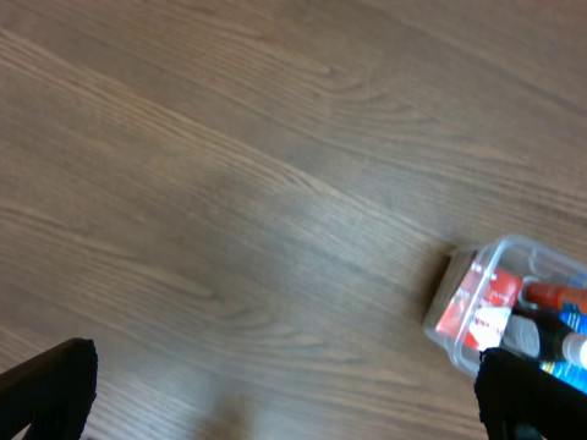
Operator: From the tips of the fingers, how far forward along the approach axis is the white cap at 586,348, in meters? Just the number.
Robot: 0.189
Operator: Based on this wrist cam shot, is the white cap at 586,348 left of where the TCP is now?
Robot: No
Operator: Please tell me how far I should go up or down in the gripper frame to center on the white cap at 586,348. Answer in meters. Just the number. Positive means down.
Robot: 0.178
